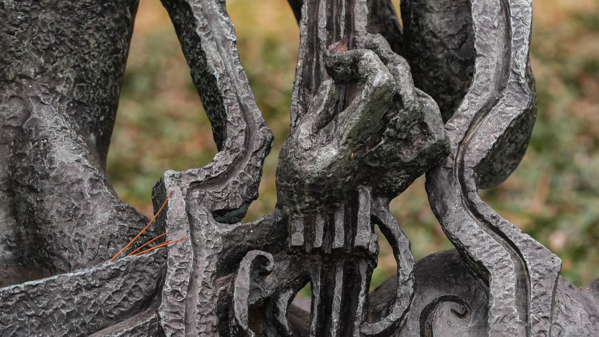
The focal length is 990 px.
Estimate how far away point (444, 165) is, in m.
0.793
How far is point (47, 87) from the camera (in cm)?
85.2
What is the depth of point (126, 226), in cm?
82.5
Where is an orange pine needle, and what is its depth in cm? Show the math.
Position in the image: (144, 228)
Opposite edges: (111, 260), (172, 191)
Size in the image = sqrt((172 - 111)^2 + (260 - 191)^2) = 92 px
Real size ≈ 7.5 cm
Distance = focal length * real size / size in the image = 990 * 7.5 / 92 = 80.7 cm
